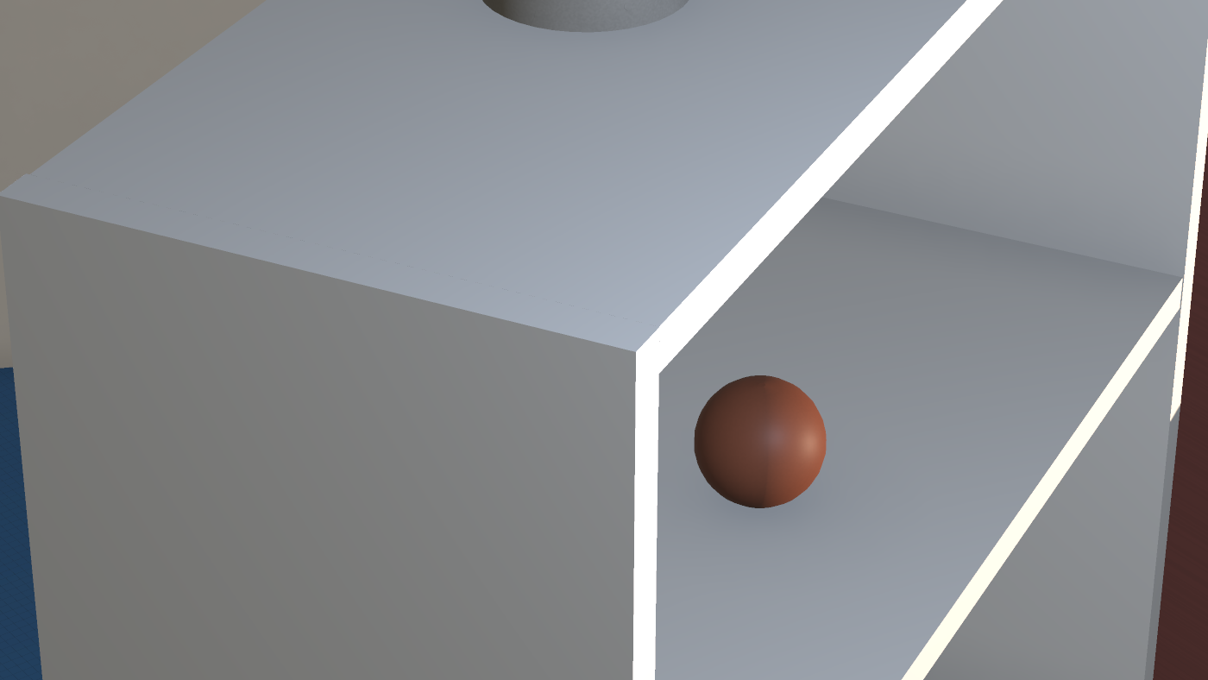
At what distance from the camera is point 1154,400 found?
1300 mm

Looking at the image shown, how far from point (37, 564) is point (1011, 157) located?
1.595 ft

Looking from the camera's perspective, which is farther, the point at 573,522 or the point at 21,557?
the point at 21,557

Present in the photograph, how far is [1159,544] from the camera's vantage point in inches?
52.40

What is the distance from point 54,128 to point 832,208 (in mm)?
2375

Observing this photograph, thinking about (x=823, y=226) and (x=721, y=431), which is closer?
(x=721, y=431)

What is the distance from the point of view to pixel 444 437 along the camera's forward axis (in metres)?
0.833

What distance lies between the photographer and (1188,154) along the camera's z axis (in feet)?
4.089

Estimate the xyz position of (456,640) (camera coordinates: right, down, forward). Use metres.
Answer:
(-0.036, 0.074, 0.862)

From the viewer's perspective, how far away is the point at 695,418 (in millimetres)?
1185

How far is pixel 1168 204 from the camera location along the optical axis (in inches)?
49.58

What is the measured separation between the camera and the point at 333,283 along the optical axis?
2.712 feet

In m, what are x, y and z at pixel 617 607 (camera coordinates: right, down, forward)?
(0.003, 0.064, 0.834)

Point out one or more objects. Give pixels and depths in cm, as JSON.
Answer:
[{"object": "ball", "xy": [760, 442], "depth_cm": 110.9}]

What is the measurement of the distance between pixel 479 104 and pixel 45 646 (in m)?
0.185

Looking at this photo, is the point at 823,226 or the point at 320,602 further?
the point at 823,226

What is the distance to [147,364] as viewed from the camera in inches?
34.06

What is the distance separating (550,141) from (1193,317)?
762 millimetres
